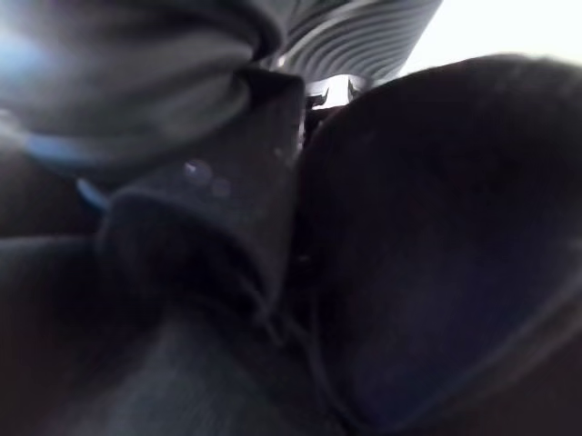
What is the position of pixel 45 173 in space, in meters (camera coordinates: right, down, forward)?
(-0.070, -0.018, 0.087)

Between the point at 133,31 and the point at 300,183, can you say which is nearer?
the point at 133,31

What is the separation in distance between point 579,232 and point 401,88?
0.062 meters

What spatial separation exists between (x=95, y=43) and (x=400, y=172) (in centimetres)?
8.6

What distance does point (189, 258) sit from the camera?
7.2 centimetres

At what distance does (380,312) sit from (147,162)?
0.073 m

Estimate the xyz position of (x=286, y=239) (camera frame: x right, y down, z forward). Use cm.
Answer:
(0.3, 0.2, 8.1)

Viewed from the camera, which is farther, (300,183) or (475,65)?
(300,183)

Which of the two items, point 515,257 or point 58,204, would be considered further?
point 58,204

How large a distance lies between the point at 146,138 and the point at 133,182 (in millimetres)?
12

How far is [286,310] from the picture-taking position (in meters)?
0.074

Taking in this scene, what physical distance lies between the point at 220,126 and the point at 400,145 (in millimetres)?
53

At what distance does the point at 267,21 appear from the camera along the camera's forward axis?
6.9 cm

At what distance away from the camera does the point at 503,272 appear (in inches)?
2.53

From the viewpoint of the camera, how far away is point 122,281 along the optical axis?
71 millimetres

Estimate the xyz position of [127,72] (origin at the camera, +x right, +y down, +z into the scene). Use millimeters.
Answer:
(-38, -40, 72)

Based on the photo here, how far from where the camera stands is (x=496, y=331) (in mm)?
61

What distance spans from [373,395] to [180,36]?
0.287 feet

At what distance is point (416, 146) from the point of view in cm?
8.2

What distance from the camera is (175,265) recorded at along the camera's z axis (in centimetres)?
7.3

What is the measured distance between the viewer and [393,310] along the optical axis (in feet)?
0.235
